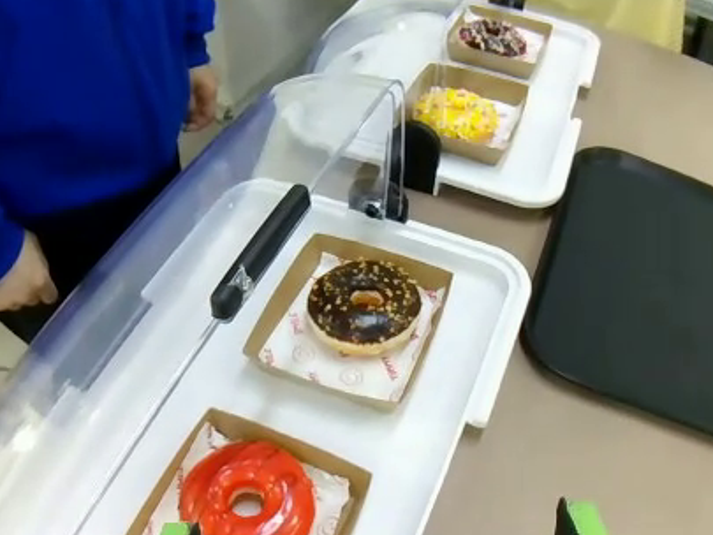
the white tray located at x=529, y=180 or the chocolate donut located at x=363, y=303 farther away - the white tray
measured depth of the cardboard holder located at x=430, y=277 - 54.9 cm
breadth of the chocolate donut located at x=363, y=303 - 9.1 cm
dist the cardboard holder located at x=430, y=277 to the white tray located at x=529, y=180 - 19.9 cm
